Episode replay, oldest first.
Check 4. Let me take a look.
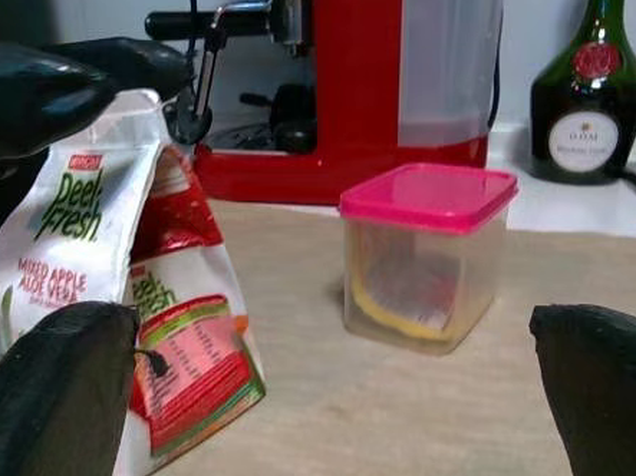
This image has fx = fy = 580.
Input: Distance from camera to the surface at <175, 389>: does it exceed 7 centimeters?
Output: yes
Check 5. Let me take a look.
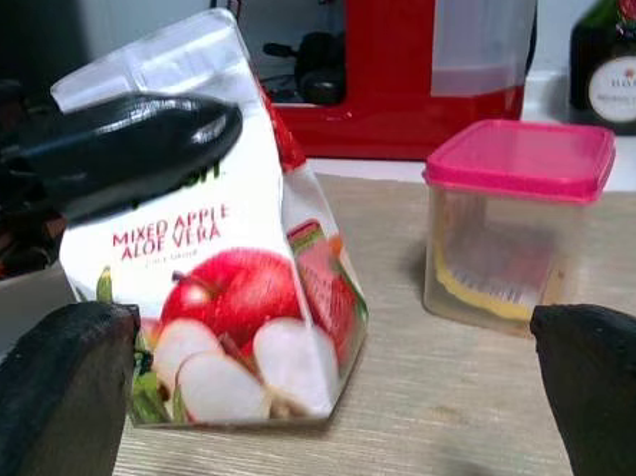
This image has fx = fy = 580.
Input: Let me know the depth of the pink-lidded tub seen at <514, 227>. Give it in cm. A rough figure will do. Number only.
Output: 22
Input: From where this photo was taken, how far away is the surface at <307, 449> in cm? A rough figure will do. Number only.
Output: 17
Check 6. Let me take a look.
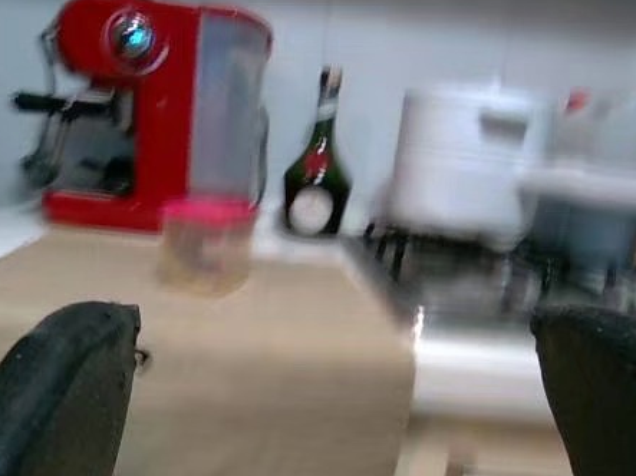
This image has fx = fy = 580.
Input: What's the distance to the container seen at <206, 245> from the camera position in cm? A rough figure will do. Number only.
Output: 46
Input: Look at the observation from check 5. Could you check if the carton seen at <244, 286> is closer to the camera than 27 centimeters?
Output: yes
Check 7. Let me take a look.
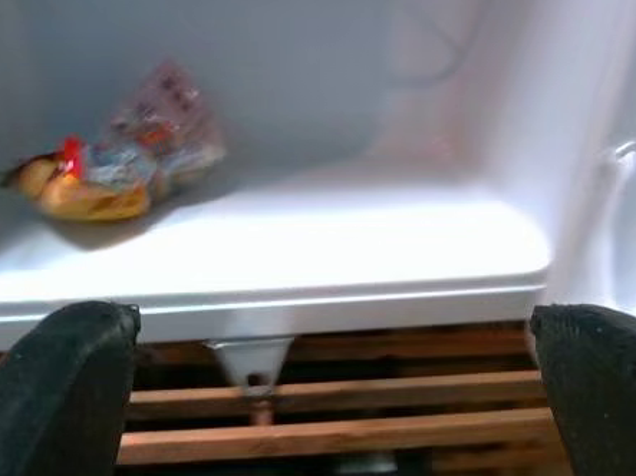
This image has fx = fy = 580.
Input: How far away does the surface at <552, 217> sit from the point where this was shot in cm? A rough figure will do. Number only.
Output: 33
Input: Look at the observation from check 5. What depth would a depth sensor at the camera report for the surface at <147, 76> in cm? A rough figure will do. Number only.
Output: 17
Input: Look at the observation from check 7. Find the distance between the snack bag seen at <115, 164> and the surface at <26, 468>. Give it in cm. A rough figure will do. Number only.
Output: 31
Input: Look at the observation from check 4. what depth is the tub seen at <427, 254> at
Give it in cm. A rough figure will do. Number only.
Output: 24
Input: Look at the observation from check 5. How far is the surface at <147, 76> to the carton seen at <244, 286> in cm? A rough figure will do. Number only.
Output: 7
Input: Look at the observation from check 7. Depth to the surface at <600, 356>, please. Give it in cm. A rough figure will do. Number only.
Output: 8
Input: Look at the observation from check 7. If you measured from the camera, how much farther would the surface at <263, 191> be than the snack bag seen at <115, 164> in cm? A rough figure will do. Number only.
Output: 7
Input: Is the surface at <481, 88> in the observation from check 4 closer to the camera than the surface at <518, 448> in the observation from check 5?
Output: no
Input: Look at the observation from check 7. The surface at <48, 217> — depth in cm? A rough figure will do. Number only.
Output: 37
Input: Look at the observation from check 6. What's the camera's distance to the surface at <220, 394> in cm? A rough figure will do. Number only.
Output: 35
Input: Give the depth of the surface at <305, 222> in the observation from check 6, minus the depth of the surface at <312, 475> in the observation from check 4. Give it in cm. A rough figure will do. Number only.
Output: 63
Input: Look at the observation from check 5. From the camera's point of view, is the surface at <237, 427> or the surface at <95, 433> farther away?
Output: surface at <237, 427>
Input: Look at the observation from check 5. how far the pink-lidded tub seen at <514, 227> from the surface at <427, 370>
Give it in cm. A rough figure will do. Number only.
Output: 6
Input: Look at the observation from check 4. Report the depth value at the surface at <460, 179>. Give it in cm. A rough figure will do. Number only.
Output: 28
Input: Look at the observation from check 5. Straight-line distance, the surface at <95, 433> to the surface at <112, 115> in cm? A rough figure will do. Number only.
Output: 11
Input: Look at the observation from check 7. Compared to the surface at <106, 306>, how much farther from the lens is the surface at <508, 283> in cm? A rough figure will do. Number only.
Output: 25
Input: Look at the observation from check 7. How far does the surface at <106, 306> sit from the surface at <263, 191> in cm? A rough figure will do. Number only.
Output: 33
